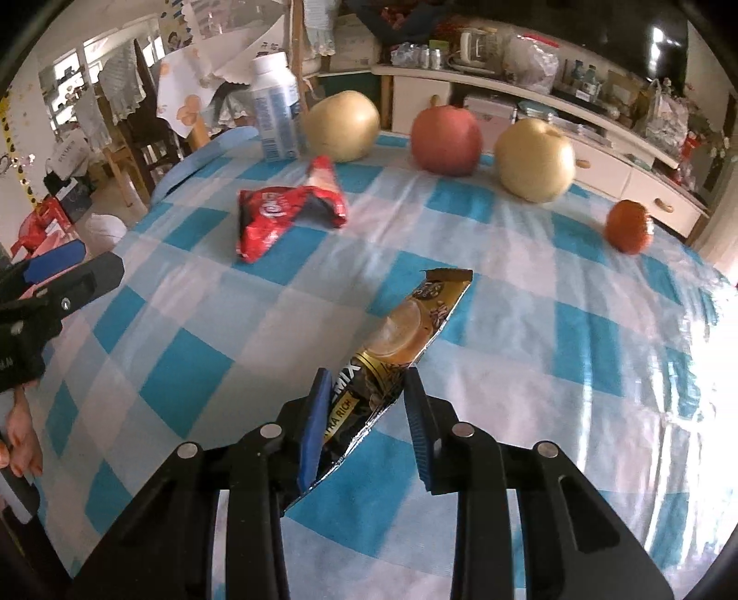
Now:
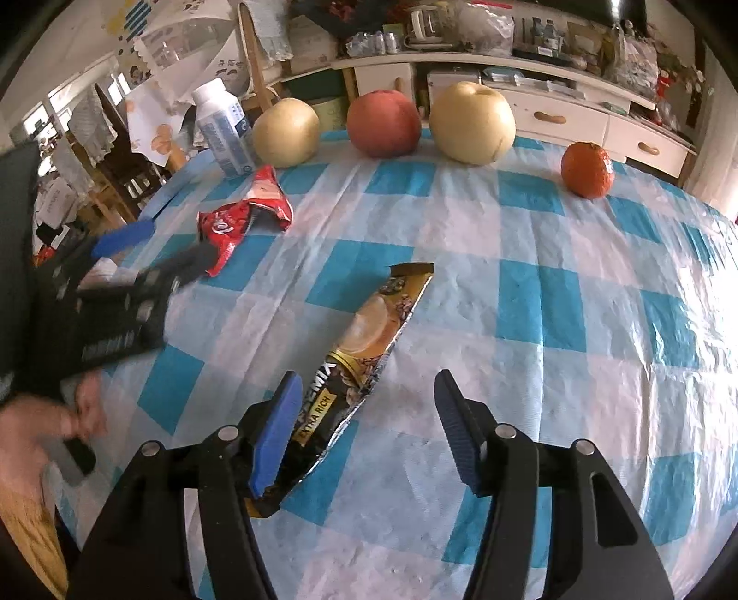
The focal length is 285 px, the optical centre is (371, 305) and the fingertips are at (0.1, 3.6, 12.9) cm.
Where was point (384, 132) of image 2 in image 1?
[451, 149]
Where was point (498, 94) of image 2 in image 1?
[565, 138]
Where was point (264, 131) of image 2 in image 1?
[322, 119]
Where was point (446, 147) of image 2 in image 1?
[507, 178]
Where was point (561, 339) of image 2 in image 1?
[603, 383]
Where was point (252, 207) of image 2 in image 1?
[310, 196]
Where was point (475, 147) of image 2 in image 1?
[537, 185]
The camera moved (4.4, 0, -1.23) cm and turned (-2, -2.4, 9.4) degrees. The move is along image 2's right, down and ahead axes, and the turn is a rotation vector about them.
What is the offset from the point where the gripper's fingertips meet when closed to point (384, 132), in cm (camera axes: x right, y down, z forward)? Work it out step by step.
In image 1: (451, 149)
Lens distortion: too large to triangulate
Estimated depth ~ 22.4 cm
Right of the camera ~ 1.2 cm
Down from the camera ~ -15.7 cm
From the fingertips = (right, down, depth) - fingertips = (1.2, -15.7, 22.4) - (0.1, 3.6, 12.9) = (1.1, -19.3, 9.5) cm
Between the fingers? no
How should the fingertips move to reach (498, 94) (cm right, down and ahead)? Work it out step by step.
In image 1: (565, 138)
Lens distortion: too large to triangulate
Estimated depth ~ 17.5 cm
Right of the camera ~ 10.9 cm
Down from the camera ~ -18.1 cm
From the fingertips = (right, down, depth) - fingertips = (10.9, -18.1, 17.5) - (0.1, 3.6, 12.9) = (10.8, -21.7, 4.6) cm
Between the fingers? no
